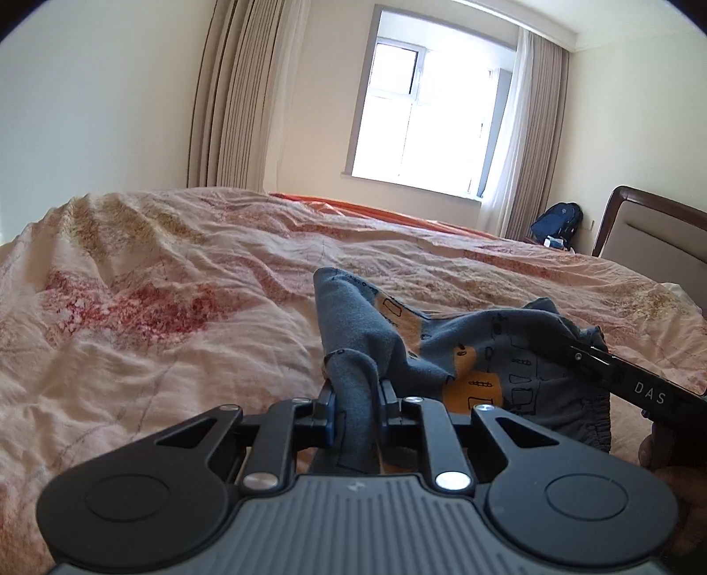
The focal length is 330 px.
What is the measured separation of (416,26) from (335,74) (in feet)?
3.268

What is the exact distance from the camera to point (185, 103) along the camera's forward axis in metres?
1.936

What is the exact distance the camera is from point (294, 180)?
257.8 centimetres

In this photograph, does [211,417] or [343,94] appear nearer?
[211,417]

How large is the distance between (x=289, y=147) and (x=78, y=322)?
8.528ft

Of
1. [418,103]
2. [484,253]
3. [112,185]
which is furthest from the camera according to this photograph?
[418,103]

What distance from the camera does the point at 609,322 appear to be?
0.468m

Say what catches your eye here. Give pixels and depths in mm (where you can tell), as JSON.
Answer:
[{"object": "bed", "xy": [155, 283], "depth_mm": 322}, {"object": "window", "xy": [424, 115]}]

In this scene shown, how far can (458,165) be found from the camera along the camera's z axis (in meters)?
3.224

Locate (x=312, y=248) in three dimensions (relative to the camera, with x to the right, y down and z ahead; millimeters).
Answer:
(-72, -93, 519)

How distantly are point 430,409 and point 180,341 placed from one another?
25.1 centimetres

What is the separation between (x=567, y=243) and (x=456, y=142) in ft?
5.648

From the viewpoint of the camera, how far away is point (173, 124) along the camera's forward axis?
74.00 inches

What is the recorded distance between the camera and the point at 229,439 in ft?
0.257

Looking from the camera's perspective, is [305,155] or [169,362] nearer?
[169,362]

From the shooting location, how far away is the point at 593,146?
1.865 metres

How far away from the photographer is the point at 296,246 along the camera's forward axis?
51.8cm

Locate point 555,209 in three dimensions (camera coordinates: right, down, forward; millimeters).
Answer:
(1628, -794, 2248)
